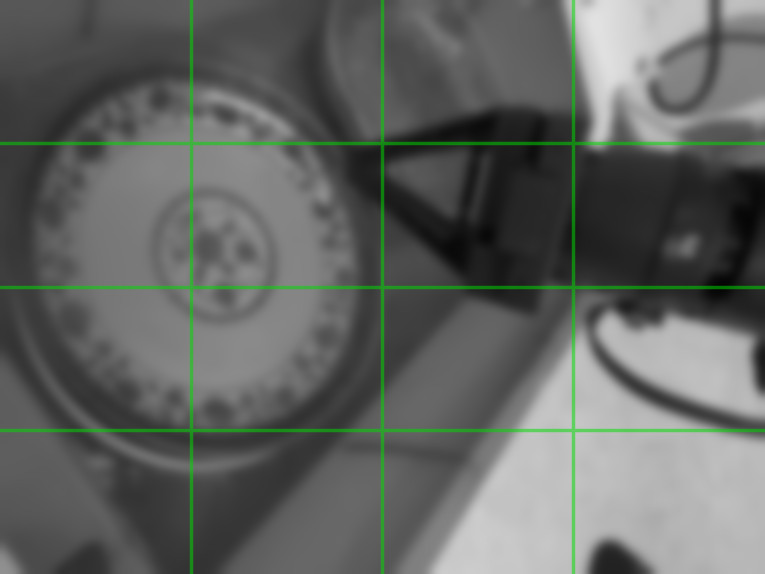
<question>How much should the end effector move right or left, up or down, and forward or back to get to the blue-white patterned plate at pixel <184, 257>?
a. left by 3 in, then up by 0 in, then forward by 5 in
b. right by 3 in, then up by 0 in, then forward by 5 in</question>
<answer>a</answer>
